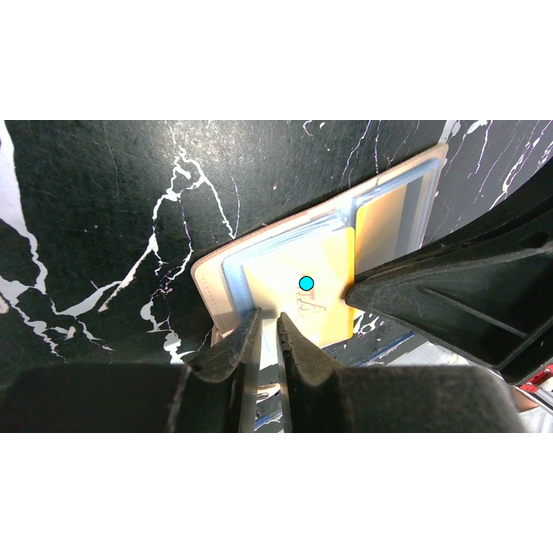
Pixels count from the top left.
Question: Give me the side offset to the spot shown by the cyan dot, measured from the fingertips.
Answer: right by 2.1 centimeters

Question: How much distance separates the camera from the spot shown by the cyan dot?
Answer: 14.8 centimeters

